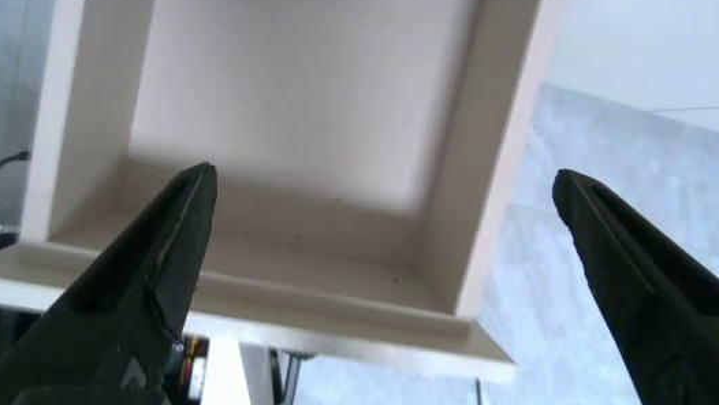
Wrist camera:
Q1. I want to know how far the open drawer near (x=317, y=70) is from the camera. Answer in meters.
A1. roughly 0.468 m

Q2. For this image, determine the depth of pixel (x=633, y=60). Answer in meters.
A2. roughly 0.534 m

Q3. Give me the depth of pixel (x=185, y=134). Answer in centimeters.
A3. roughly 45.7 cm

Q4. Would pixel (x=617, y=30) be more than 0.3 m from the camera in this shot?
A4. yes

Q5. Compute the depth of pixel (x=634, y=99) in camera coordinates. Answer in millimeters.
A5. roughly 696 mm

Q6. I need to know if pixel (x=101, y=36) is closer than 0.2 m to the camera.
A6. no

